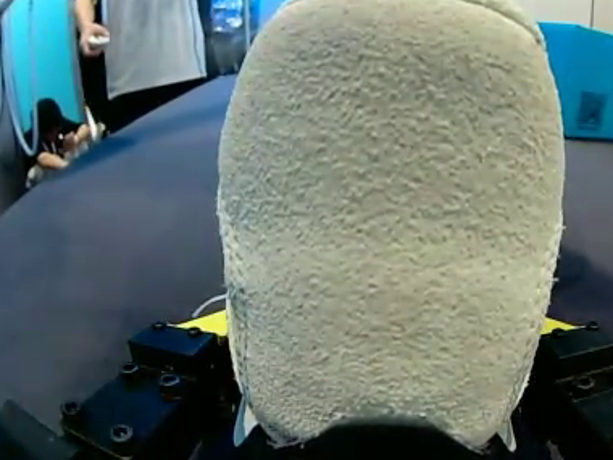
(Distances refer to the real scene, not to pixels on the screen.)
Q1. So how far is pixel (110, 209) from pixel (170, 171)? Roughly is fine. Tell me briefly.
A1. 75 millimetres

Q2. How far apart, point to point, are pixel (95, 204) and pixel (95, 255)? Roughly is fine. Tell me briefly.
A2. approx 90 millimetres

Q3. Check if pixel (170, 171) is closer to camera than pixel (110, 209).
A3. no

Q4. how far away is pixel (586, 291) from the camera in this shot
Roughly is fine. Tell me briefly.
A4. About 129 millimetres from the camera.

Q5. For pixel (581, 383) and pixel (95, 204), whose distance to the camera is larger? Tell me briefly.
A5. Farther: pixel (95, 204)

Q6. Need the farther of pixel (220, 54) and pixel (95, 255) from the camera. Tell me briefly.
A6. Pixel (220, 54), by depth.

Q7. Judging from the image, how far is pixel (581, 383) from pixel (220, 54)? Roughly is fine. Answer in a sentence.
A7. They're about 2359 millimetres apart.

